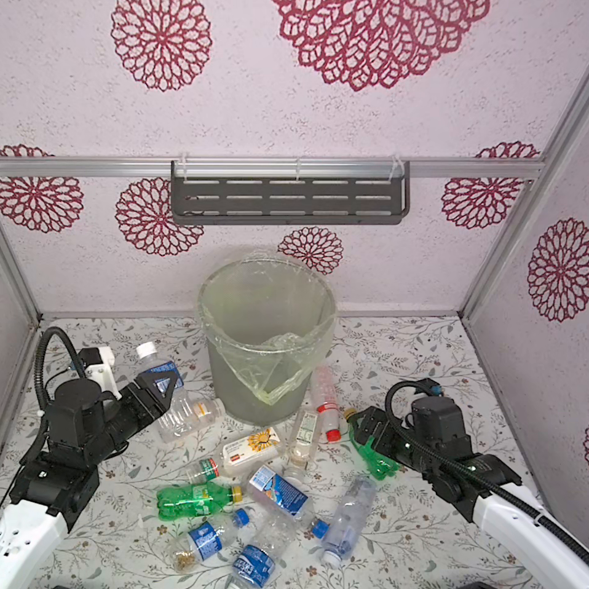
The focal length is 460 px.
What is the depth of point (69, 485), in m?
0.535
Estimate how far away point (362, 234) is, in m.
1.103
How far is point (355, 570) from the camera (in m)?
0.829
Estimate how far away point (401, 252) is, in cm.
114.4
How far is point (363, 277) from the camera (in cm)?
120.3
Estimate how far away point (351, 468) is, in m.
0.953
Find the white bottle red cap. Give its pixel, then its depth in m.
(323, 387), 1.020 m
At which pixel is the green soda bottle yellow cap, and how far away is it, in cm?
(205, 498), 85.6 cm
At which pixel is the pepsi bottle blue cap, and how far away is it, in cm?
(203, 541), 80.5 cm
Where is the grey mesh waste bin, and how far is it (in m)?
(267, 332), 0.809 m
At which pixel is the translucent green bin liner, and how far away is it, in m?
(257, 310), 0.972 m
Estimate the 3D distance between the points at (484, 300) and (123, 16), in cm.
104.4
